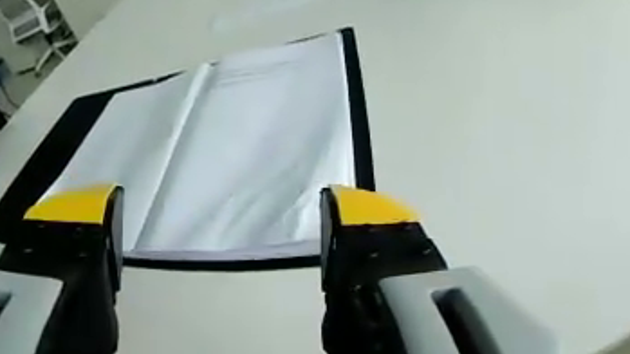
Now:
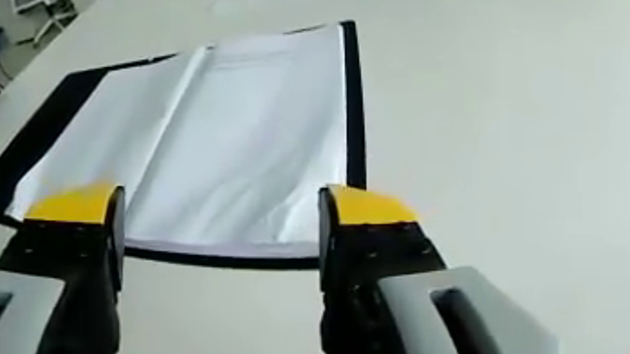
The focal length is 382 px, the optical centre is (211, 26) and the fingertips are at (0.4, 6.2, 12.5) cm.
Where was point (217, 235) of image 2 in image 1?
[234, 240]
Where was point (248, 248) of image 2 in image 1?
[264, 249]
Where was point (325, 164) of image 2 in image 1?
[332, 167]
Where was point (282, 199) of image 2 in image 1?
[294, 202]
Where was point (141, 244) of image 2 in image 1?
[160, 255]
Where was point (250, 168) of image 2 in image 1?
[259, 177]
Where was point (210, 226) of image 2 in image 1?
[226, 233]
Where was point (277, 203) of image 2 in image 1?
[289, 205]
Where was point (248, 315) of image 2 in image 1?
[266, 314]
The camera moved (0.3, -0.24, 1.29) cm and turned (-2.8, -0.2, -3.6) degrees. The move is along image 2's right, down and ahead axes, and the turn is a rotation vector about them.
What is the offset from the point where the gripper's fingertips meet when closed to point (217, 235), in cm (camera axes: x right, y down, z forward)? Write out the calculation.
Same point in image 1: (234, 240)
Lens distortion: too large to triangulate
Depth by eye ≈ 25.0 cm
Right of the camera ≈ 0.4 cm
Down from the camera ≈ 15.3 cm
Offset = (right, down, depth) − fingertips = (0.4, 15.3, 25.0) − (0.4, 6.2, 12.5) = (0.0, 9.1, 12.5) cm
Between the fingers? no
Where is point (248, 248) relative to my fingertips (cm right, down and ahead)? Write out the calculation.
Same point in image 1: (264, 249)
Lens distortion: too large to triangulate
Depth by eye ≈ 23.4 cm
Right of the camera ≈ 2.5 cm
Down from the camera ≈ 15.5 cm
Offset = (right, down, depth) − fingertips = (2.5, 15.5, 23.4) − (0.4, 6.2, 12.5) = (2.1, 9.3, 10.9) cm
Between the fingers? no
